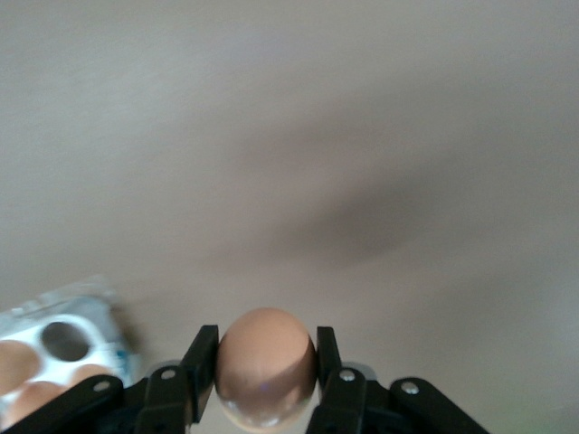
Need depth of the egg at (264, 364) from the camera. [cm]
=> 13.2
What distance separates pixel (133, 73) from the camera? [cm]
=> 24.7
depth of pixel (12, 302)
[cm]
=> 29.4
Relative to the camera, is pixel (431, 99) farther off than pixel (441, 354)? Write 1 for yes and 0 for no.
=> 0
